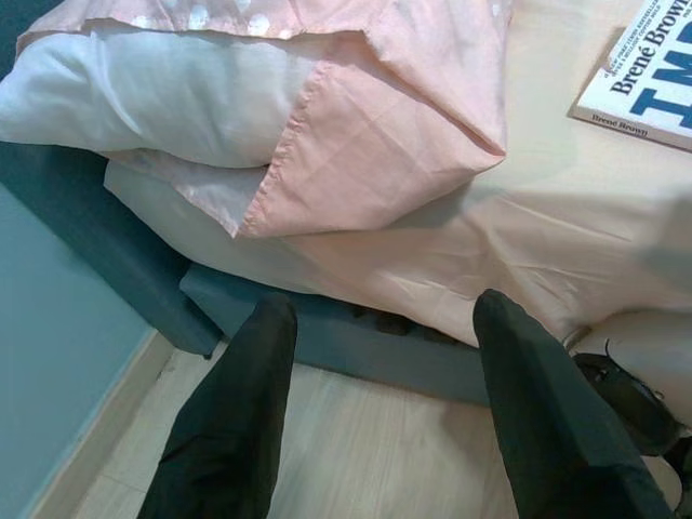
the spot at x=103, y=376 distance from viewpoint: 69 cm
the spot at x=397, y=273 camera range: 38 cm
estimated depth of the spot at x=24, y=195: 48 cm
farther target (the spot at x=50, y=260, the spot at x=215, y=93): the spot at x=50, y=260
